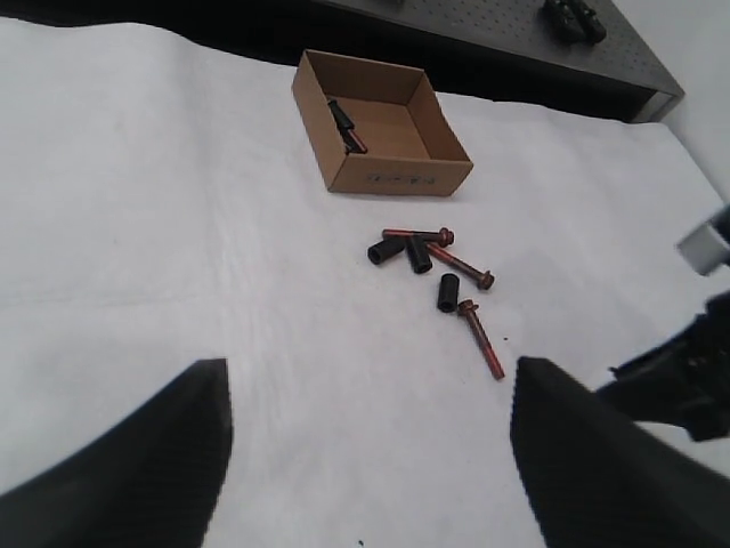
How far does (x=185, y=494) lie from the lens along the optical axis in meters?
0.09

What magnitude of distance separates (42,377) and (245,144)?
0.913 ft

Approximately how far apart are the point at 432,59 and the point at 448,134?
194mm

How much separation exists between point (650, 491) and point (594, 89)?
93.9 cm

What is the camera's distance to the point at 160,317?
409 mm

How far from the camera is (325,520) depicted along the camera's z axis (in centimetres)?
37.5

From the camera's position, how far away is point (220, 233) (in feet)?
1.56

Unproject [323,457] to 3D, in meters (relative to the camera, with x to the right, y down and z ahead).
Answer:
(-0.030, 0.146, 0.398)

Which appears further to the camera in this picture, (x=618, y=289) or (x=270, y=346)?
(x=618, y=289)

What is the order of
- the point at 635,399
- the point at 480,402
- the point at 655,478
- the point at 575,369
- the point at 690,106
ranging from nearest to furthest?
the point at 655,478
the point at 635,399
the point at 480,402
the point at 575,369
the point at 690,106

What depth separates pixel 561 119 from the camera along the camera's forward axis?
0.85 meters

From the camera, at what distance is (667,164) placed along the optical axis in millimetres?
909

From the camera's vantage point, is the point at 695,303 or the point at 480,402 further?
the point at 695,303

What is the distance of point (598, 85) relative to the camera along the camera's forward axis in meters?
0.89

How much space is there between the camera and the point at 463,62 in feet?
2.58

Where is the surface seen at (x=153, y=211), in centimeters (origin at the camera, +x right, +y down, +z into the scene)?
(-17.3, -3.1, 46.0)

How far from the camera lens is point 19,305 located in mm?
375

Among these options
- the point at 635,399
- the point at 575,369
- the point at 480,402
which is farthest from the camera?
the point at 575,369

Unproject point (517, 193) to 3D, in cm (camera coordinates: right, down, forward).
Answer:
(18.5, -6.9, 69.1)

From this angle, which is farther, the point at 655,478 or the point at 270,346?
the point at 270,346

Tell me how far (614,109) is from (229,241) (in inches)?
29.66

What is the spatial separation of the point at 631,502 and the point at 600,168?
0.81m

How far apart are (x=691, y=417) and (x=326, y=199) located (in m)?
0.35
